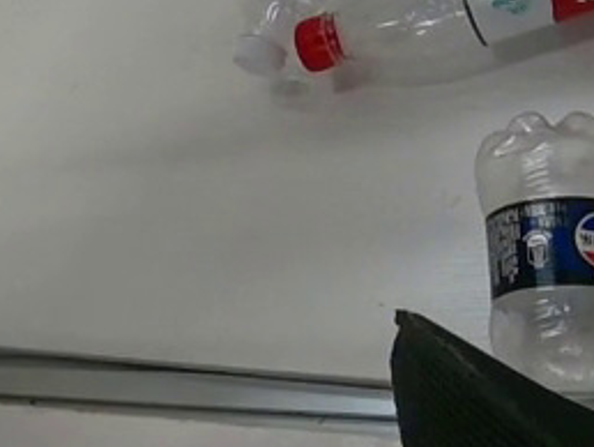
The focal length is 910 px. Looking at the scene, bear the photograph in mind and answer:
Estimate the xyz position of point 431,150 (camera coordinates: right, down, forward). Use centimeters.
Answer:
(7.3, -4.0, 51.9)

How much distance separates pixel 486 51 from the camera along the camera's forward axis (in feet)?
1.721

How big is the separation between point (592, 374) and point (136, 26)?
41.3 cm

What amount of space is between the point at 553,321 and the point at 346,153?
179 mm

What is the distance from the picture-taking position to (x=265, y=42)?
550 mm

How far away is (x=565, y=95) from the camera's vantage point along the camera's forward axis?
0.495 meters

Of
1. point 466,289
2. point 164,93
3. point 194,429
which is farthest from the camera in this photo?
point 164,93

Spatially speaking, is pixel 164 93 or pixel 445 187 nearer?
pixel 445 187

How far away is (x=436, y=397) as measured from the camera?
12.9 cm

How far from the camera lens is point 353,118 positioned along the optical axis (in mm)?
550

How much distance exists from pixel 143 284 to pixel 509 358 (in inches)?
9.82

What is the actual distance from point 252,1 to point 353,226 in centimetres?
15.4

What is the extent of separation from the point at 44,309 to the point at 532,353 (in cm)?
34.0

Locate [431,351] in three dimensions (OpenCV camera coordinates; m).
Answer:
(0.019, 0.018, 0.132)

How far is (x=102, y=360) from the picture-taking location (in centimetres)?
57.5

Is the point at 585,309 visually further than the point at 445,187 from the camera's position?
No

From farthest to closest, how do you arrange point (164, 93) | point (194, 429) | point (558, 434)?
point (164, 93), point (194, 429), point (558, 434)

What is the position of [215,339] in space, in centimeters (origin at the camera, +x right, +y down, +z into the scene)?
(-5.0, 7.0, 54.1)

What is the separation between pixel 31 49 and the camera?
71.5cm

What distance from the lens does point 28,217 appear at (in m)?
0.648

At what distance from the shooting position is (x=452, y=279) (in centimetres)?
48.8

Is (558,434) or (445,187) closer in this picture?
(558,434)

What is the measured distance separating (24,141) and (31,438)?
0.766ft
